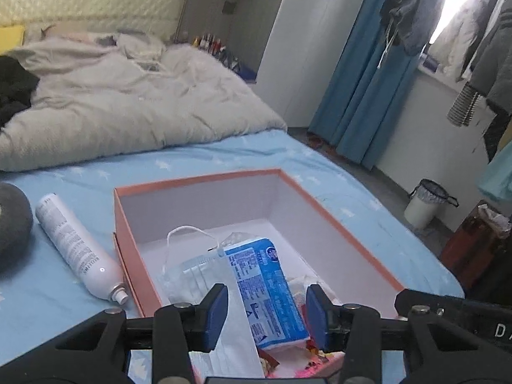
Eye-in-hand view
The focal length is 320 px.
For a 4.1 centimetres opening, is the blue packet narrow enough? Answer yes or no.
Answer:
no
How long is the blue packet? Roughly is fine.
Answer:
14 centimetres
